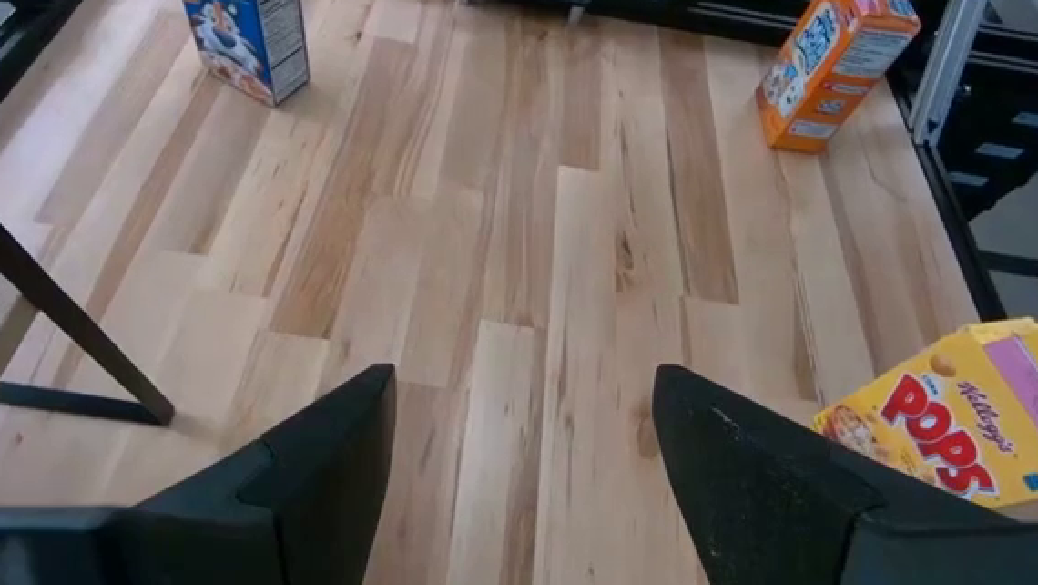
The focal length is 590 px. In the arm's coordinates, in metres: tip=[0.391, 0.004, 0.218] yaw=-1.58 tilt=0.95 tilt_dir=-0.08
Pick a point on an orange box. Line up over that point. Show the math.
Orange box: at (858, 28)
Spot straight below the gripper: (457, 582)
Offset right in the picture ≈ 0.257 m
Offset up in the picture ≈ 0.326 m
Picture right, in the arm's axes = (cos(yaw), sin(yaw)) = (cos(-1.58), sin(-1.58)) = (-0.009, -1.000)
Picture up, in the arm's axes = (-sin(yaw), cos(yaw)) = (1.000, -0.009)
Move = offset right × picture right + offset up × picture up = 0.257 × (-0.009, -1.000) + 0.326 × (1.000, -0.009) = (0.324, -0.260) m
Goal = tip + move = (0.391, 0.004) + (0.324, -0.260) = (0.715, -0.256) m
Distance to move = √(0.324² + (-0.260)²) = 0.415 m
Lined up already (within 0.02 m)? 0.415 ≥ 0.02, so no
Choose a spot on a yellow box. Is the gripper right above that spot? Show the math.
Yellow box: at (955, 416)
Spot straight below the gripper: (457, 582)
Offset right in the picture ≈ 0.227 m
Offset up in the picture ≈ 0.061 m
Picture right, in the arm's axes = (cos(yaw), sin(yaw)) = (cos(-1.58), sin(-1.58)) = (-0.009, -1.000)
Picture up, in the arm's axes = (-sin(yaw), cos(yaw)) = (1.000, -0.009)
Move = offset right × picture right + offset up × picture up = 0.227 × (-0.009, -1.000) + 0.061 × (1.000, -0.009) = (0.059, -0.228) m
Goal = tip + move = (0.391, 0.004) + (0.059, -0.228) = (0.450, -0.224) m
Distance to move = √(0.059² + (-0.228)²) = 0.236 m
Lined up (within 0.02 m)? 0.236 ≥ 0.02, so no
